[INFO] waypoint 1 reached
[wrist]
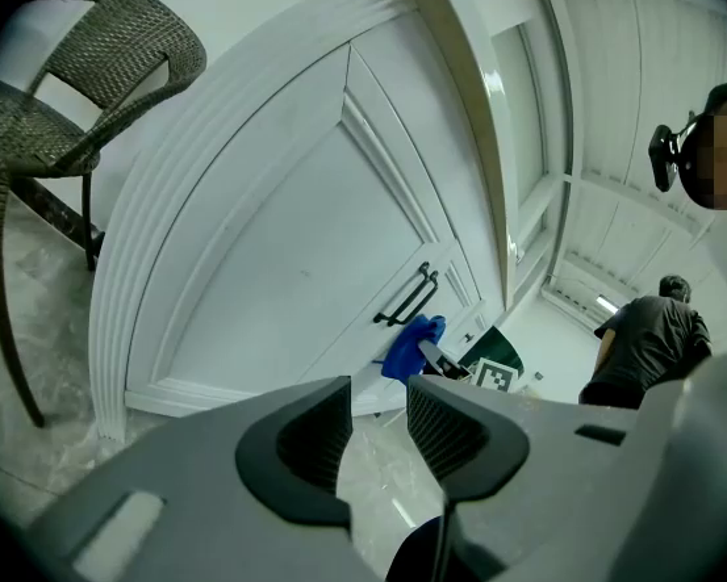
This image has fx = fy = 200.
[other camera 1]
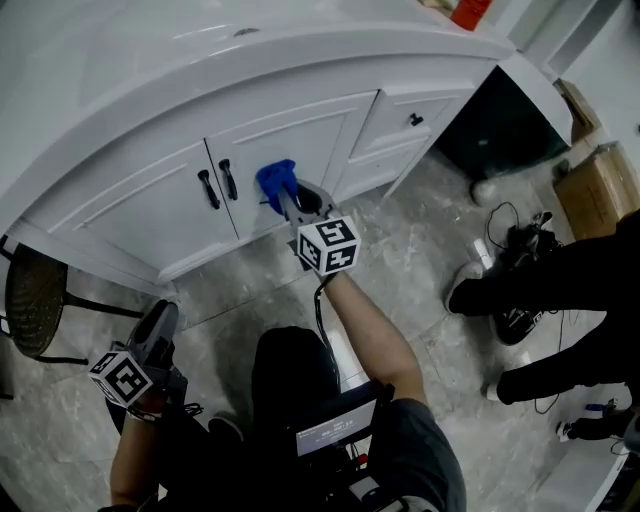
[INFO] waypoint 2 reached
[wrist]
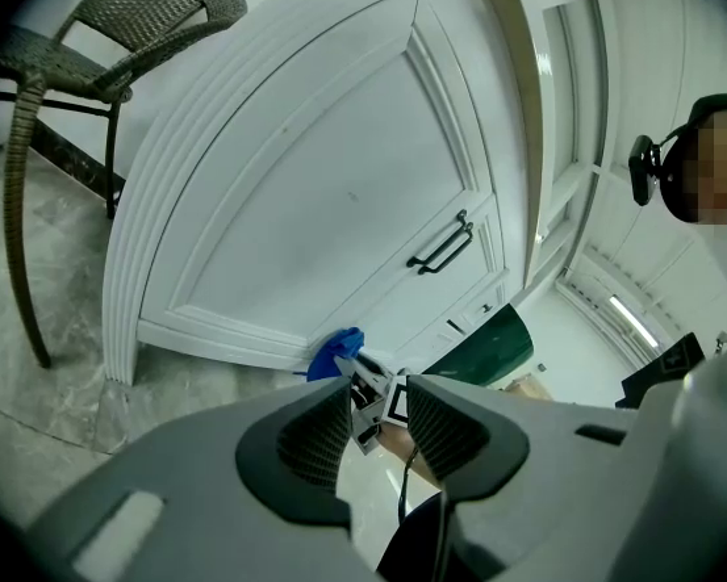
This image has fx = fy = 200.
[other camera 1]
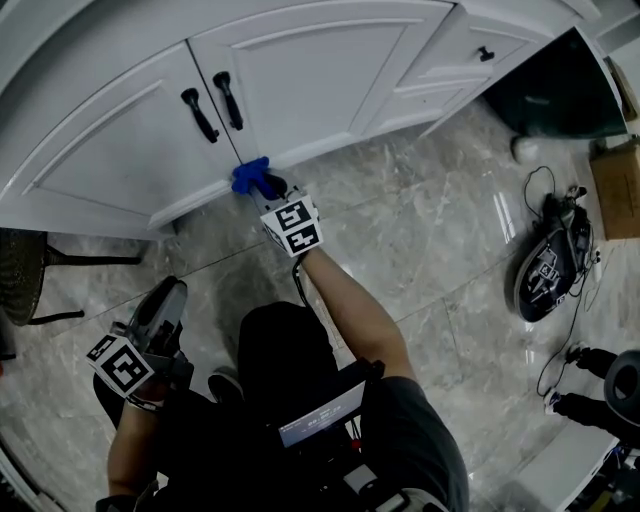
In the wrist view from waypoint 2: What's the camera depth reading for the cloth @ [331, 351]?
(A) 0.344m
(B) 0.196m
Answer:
A
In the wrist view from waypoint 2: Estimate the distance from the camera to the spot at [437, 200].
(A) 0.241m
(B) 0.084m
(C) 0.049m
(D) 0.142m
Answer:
A
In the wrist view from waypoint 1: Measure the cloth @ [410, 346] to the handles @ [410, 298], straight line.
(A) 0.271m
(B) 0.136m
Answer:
B
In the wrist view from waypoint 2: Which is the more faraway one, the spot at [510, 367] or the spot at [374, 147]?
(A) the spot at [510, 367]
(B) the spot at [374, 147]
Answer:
A
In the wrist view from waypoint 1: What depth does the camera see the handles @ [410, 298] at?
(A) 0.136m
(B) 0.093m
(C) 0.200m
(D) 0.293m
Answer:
D
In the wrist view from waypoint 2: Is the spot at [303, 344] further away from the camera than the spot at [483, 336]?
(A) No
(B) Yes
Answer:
A
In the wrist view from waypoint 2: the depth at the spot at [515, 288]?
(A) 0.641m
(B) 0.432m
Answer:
A
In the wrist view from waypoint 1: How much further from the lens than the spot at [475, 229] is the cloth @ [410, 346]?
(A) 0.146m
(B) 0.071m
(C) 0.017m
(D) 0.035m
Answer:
B
